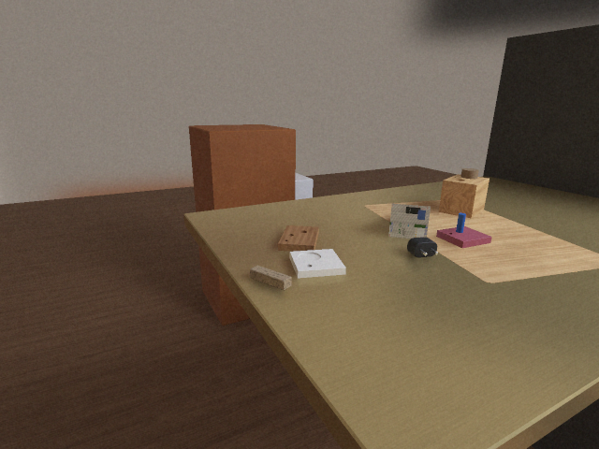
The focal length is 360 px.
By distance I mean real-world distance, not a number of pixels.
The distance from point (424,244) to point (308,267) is 7.6 inches.
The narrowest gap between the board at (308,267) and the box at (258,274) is 0.9 inches.
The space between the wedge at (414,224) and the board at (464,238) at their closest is 0.8 inches.
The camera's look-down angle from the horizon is 19 deg.
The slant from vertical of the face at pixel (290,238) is 89 deg.
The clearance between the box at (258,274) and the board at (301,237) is 3.6 inches.
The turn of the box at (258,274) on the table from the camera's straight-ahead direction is 55 deg.
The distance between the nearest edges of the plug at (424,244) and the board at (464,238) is 2.4 inches.
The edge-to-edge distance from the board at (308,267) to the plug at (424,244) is 4.9 inches.
